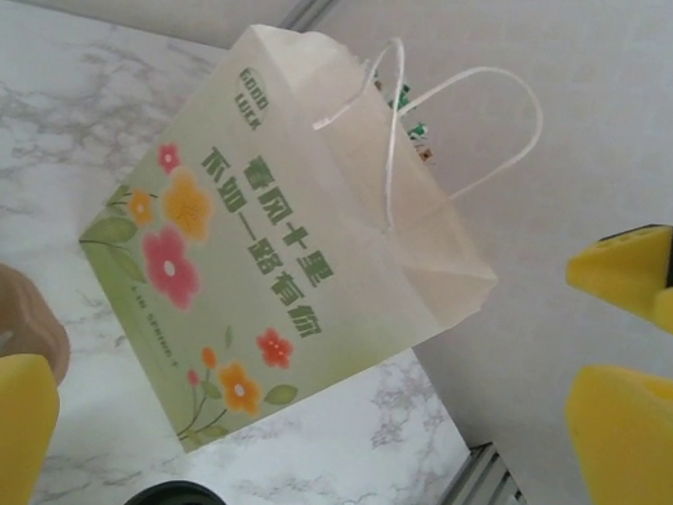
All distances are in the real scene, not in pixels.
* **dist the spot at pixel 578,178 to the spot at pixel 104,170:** 57.2 cm
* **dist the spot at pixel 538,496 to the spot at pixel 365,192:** 66.8 cm
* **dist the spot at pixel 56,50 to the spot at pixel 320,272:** 43.6 cm
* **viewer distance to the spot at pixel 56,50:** 52.8 cm
